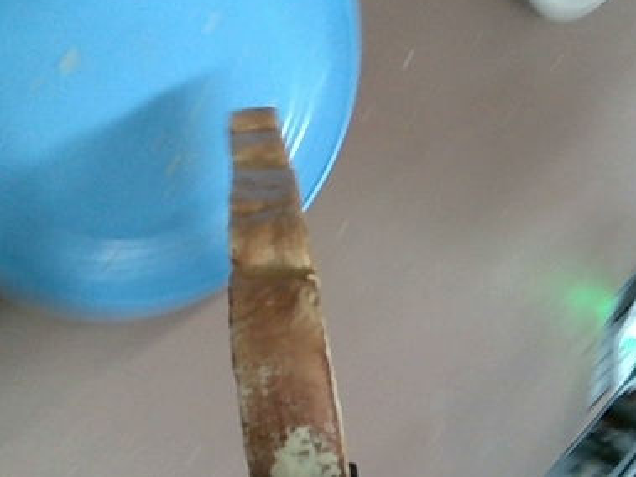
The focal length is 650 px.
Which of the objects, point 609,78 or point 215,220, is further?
point 609,78

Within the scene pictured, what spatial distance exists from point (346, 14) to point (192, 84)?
0.08 metres

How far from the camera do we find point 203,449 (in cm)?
41.8

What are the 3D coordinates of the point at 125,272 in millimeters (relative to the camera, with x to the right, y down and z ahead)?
(-89, 16, 306)

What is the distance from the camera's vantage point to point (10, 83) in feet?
0.83

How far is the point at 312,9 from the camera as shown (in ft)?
1.01

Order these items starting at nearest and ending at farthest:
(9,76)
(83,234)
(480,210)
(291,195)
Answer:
(291,195), (9,76), (83,234), (480,210)

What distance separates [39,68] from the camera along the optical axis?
25.7 cm

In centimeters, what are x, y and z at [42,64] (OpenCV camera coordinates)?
(-10.6, -6.7, 25.8)

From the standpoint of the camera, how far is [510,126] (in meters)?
0.50

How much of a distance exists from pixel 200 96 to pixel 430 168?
20.0 cm

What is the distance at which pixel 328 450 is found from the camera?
11.3 cm

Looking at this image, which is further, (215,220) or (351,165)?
(351,165)

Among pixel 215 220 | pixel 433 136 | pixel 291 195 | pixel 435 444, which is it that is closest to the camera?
pixel 291 195

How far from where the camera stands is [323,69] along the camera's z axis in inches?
13.10

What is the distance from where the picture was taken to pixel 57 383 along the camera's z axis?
1.085 feet

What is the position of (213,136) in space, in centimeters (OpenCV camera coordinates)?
(-5.0, -4.9, 31.8)

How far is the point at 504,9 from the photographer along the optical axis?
0.43 meters

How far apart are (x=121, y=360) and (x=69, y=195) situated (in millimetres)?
106

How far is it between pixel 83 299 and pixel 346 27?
179 millimetres

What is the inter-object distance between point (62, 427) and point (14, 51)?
19.3 centimetres

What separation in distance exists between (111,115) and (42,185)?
0.134ft

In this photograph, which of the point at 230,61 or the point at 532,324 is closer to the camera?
the point at 230,61
